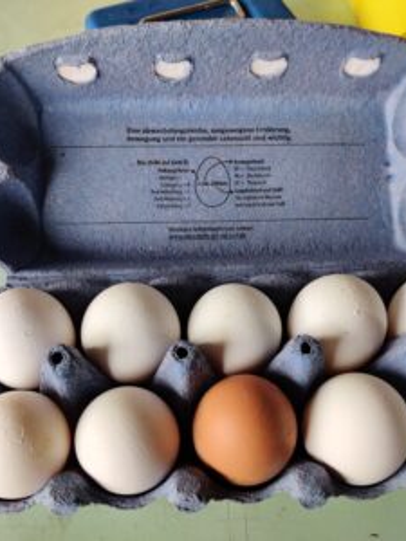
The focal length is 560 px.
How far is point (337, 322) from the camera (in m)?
0.243
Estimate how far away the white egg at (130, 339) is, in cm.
26.3
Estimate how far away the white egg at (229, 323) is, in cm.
26.3
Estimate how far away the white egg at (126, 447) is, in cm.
23.8
